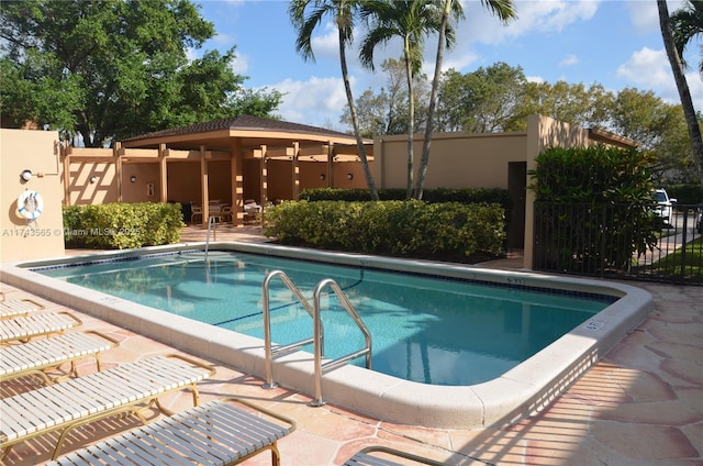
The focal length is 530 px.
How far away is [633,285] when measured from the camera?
8.75 m

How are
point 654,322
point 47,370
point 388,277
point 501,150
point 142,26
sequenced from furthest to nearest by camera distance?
point 142,26
point 501,150
point 388,277
point 654,322
point 47,370

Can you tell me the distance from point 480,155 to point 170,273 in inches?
324

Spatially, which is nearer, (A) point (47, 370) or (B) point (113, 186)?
(A) point (47, 370)

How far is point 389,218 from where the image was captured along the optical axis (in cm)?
1227

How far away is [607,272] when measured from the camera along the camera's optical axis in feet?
31.3

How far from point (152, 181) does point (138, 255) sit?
28.8ft

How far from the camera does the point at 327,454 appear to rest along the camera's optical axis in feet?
11.3

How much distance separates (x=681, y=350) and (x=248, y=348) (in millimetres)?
4402

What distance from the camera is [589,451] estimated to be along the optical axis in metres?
3.46

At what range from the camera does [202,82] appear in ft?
93.0

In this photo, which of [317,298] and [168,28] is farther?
[168,28]

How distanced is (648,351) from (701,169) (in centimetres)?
631

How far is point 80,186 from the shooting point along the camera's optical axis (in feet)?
63.8

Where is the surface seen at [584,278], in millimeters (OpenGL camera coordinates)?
(4036, -788, -9250)

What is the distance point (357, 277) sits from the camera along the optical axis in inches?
438

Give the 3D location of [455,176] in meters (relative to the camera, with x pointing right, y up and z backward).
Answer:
(2.83, 1.54, -14.56)

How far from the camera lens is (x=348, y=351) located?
6633 mm

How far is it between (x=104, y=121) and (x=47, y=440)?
26.8m

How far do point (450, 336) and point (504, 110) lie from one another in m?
34.4

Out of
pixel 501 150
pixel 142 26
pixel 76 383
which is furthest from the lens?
pixel 142 26

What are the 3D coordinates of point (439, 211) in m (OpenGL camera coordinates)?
(1.94, 0.47, -11.73)

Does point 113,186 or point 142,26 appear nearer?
point 113,186
